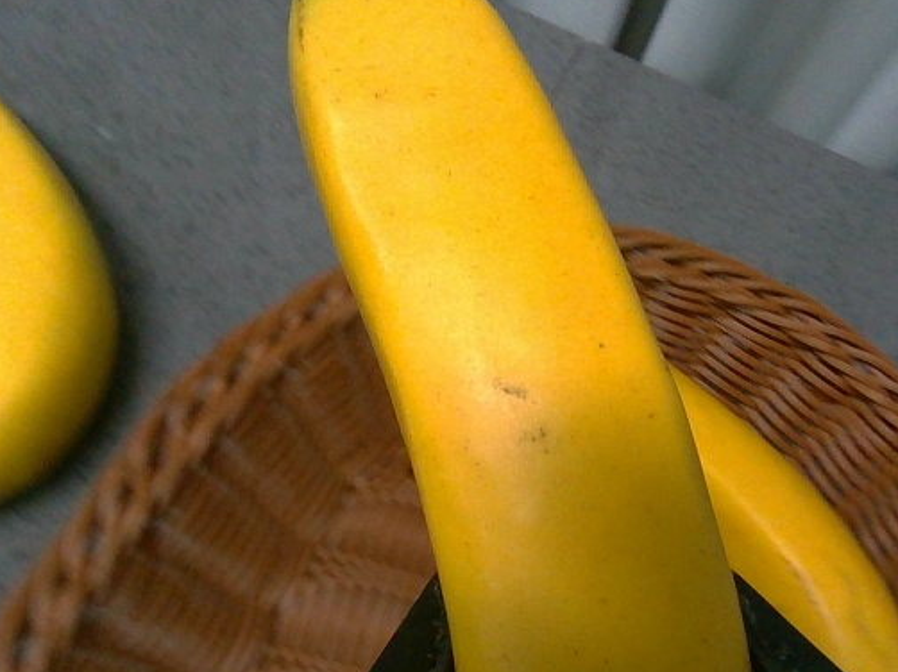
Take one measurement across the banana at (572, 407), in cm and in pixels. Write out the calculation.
Physical size ≈ 3.1 cm
Endpoints: (408, 447), (673, 384)
Apparent size = sqrt((673 - 408)^2 + (447 - 384)^2) = 272 px
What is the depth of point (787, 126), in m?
0.421
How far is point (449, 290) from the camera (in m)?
0.077
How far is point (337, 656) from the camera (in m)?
0.207
